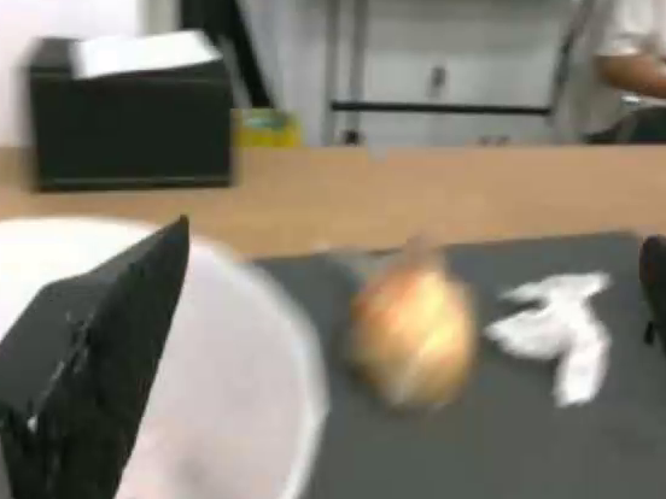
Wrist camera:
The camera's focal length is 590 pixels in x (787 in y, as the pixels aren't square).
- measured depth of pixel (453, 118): 3.35 m
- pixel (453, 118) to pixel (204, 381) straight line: 3.21 m
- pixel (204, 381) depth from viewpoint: 0.29 m
